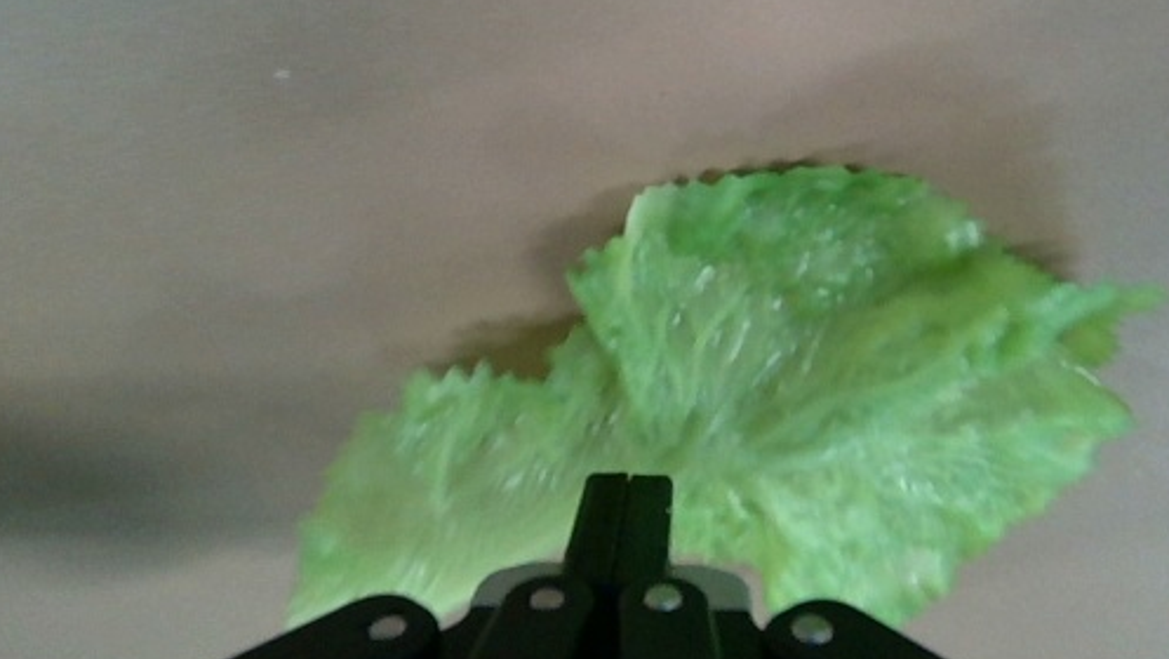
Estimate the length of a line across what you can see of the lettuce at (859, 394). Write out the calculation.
True span ≈ 13.7 cm
Opposite edges: (406, 393), (1114, 396)
Span in pixels = sqrt((1114 - 406)^2 + (396 - 393)^2) = 708 px
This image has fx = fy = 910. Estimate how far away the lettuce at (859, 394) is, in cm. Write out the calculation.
Distance = focal length * true span / span in pixels = 910 * 13.7 / 708 = 17.6 cm
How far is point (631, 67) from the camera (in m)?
0.149
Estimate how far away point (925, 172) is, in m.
0.162
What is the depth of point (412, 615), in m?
0.113
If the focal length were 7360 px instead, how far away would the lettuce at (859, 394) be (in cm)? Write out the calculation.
Distance = focal length * true span / span in pixels = 7360 * 13.7 / 708 = 142.4 cm
